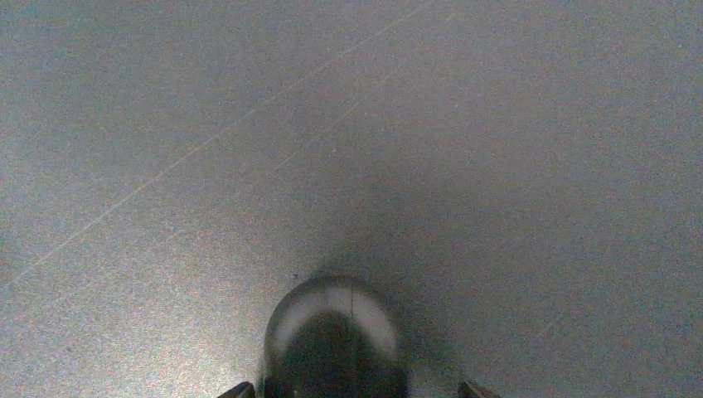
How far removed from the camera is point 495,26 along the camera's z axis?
12.1 cm

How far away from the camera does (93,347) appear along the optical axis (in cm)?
11.6

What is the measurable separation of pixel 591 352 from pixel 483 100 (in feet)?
0.281

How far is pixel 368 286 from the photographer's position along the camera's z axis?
0.371 ft

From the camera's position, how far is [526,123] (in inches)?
4.60

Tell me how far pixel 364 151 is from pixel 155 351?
0.307 ft

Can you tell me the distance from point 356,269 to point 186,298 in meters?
0.056

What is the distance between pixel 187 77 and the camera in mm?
124

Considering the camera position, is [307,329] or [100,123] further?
[100,123]

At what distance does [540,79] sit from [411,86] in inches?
1.68

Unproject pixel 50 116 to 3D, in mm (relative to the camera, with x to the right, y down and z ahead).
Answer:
(-105, -30, 125)

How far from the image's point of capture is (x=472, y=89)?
11.9 cm

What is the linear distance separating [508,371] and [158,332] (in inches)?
4.38

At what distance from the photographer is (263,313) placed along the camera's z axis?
0.114m

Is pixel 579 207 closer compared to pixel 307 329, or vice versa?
pixel 307 329

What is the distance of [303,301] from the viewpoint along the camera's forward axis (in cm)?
9.7

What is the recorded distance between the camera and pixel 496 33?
121 millimetres

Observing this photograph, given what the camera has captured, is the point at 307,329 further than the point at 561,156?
No

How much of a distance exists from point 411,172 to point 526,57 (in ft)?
0.181

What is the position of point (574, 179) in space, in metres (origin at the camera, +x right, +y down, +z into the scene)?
(0.073, -0.007, 0.114)

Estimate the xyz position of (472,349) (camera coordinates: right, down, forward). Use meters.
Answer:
(0.039, 0.046, 0.110)
